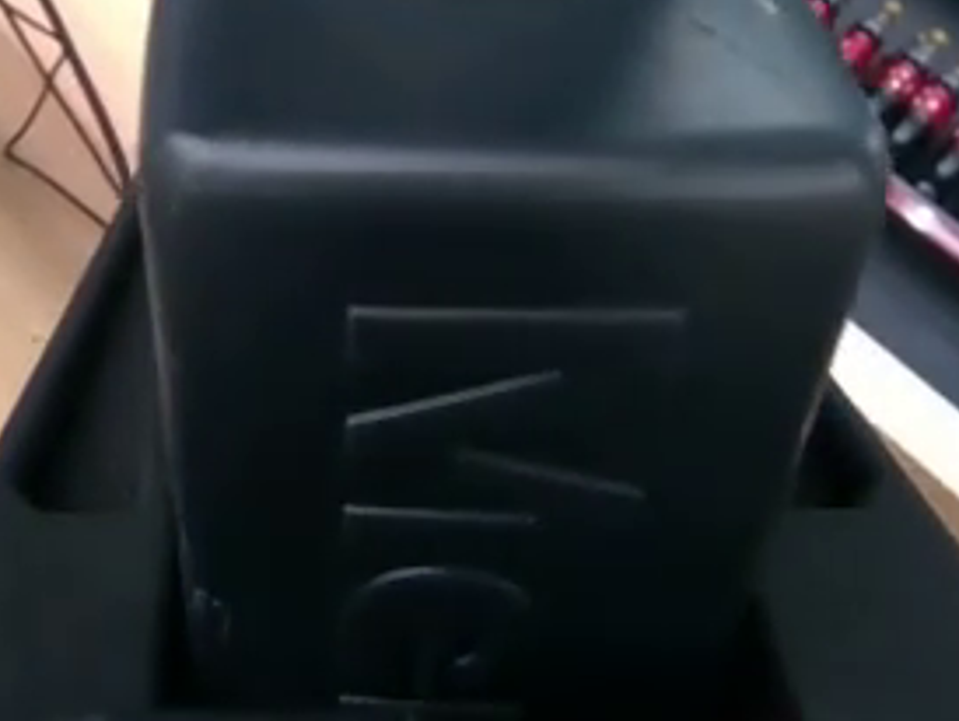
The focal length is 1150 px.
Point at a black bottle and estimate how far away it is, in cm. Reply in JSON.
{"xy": [516, 148], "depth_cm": 5.6}
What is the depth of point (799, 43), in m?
0.063
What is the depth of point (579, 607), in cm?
7.1
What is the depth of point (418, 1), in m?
0.064
